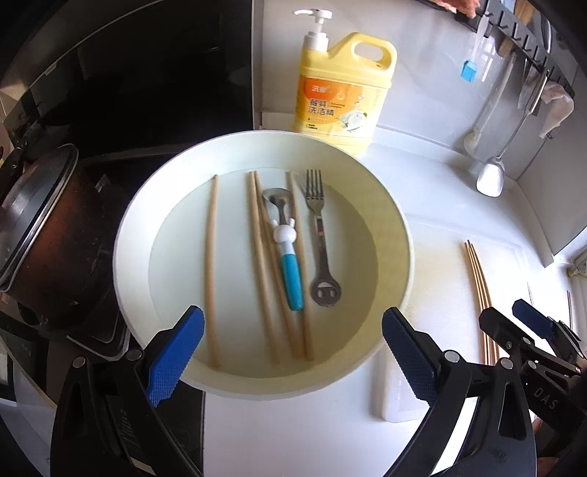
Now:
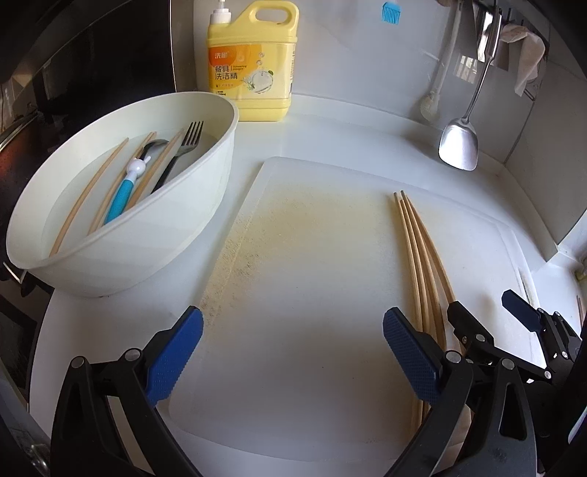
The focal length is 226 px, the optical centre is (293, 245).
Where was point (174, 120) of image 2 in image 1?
[278, 161]
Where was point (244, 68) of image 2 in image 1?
[342, 107]
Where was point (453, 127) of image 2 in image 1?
[489, 165]
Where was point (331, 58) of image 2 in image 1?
[402, 94]
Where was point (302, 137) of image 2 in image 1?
[387, 179]
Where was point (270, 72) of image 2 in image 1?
[365, 114]
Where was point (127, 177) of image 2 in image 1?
[286, 249]
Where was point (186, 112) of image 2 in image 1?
[294, 156]
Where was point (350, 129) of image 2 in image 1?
[413, 163]
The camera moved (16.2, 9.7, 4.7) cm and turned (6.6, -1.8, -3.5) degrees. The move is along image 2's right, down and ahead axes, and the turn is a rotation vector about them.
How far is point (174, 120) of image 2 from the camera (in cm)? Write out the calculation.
In image 1: (278, 161)
Lens distortion: too large to triangulate
Estimated depth: about 25.0 cm
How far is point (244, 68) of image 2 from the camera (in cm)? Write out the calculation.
In image 1: (342, 107)
Lens distortion: too large to triangulate
Estimated depth: about 25.0 cm
